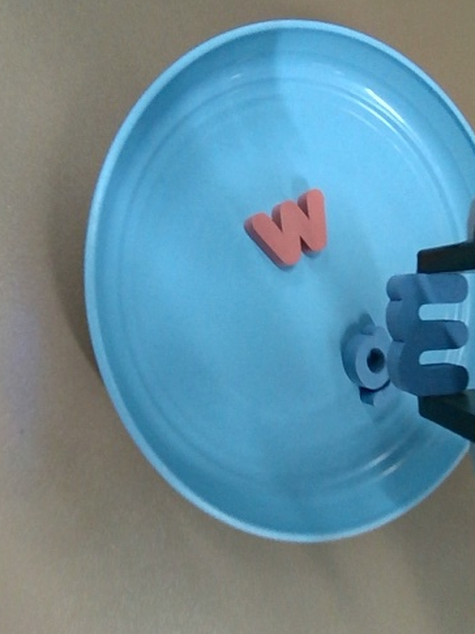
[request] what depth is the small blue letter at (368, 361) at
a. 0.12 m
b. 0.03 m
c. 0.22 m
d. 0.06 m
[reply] c
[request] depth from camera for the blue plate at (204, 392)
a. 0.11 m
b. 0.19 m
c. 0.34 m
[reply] b
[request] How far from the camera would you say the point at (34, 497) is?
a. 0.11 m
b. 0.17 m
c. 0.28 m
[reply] b
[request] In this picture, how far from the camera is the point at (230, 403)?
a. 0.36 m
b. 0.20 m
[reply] b
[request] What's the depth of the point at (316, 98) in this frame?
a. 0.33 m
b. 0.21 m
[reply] b
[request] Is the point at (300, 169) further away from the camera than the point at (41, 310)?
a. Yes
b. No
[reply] a
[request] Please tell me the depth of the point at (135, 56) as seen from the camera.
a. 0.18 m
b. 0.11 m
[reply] a
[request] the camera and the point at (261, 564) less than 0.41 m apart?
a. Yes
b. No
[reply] a
